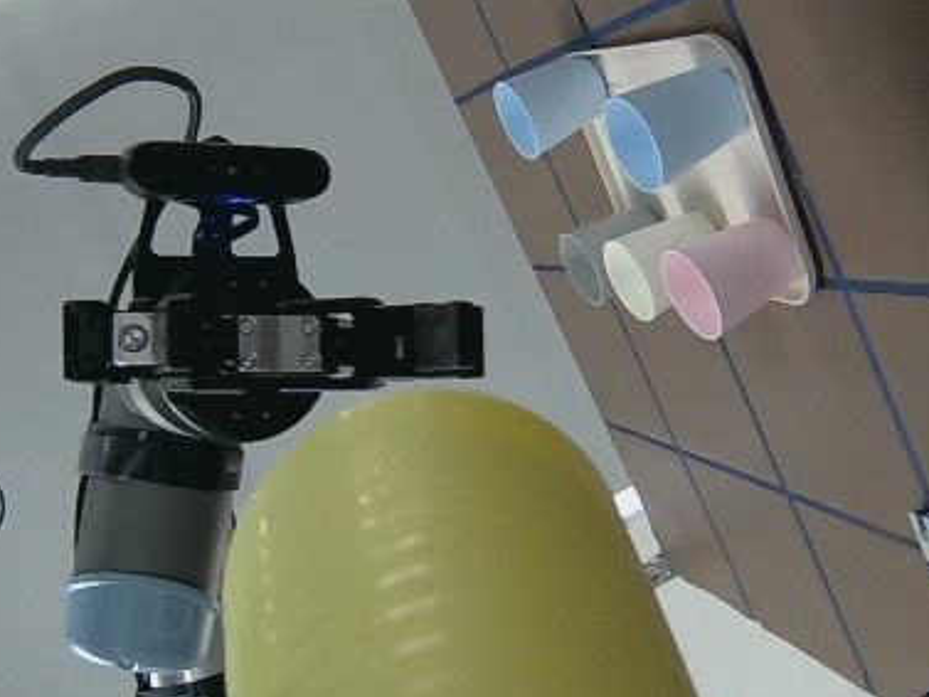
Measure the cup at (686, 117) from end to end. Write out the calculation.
Real size ~ 10.1 cm
Edge pixels: (618, 152), (741, 90)
Size in the image = sqrt((741 - 618)**2 + (152 - 90)**2) = 138 px
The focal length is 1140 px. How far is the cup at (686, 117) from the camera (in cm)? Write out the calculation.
Depth = focal length * real size / size in the image = 1140 * 10.1 / 138 = 83.4 cm
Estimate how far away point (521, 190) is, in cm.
143.0
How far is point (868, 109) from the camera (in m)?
0.710
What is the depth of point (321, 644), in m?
0.137
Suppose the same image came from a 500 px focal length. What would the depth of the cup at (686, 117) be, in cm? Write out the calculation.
Depth = focal length * real size / size in the image = 500 * 10.1 / 138 = 36.6 cm
